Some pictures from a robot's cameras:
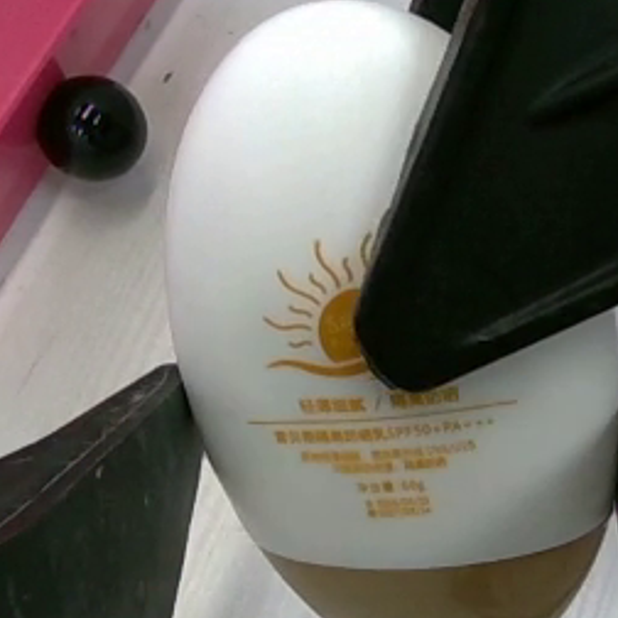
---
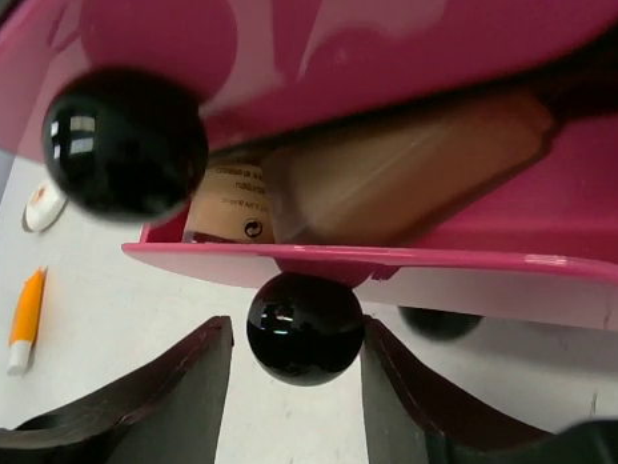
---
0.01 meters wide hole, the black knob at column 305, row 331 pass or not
no

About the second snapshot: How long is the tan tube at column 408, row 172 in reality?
It measures roughly 0.071 meters.

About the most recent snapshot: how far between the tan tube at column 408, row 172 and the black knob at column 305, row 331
0.045 meters or so.

